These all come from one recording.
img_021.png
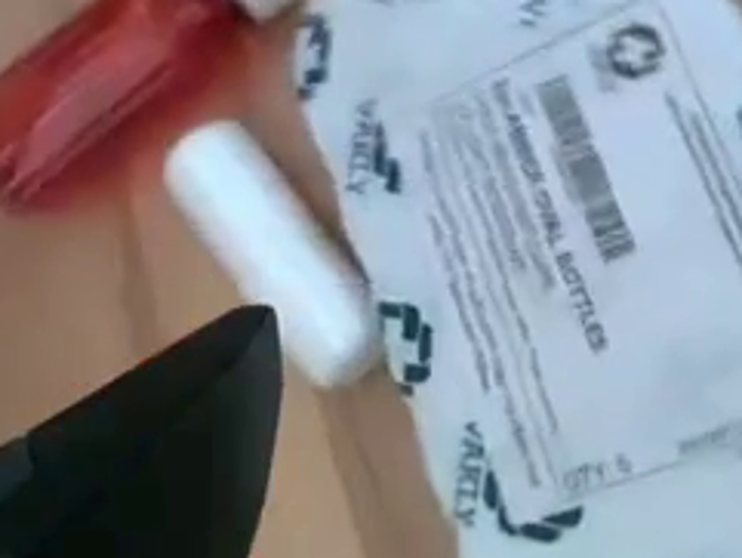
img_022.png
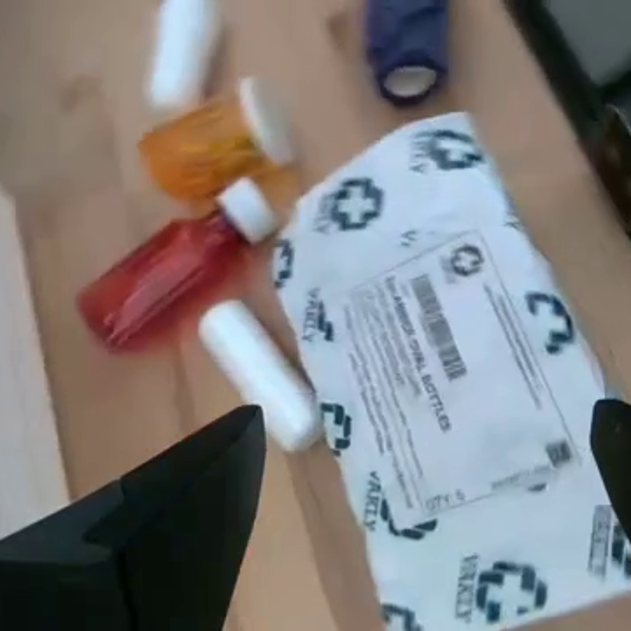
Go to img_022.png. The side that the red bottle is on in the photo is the left.
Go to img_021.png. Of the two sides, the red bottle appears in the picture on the left.
